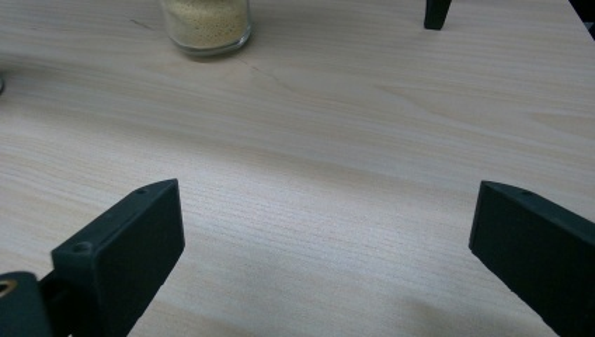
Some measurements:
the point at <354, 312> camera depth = 142 mm
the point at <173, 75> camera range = 274 mm
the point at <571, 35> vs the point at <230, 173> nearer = The point at <230, 173>
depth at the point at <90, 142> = 219 mm
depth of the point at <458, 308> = 142 mm
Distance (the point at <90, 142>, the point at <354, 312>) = 211 mm
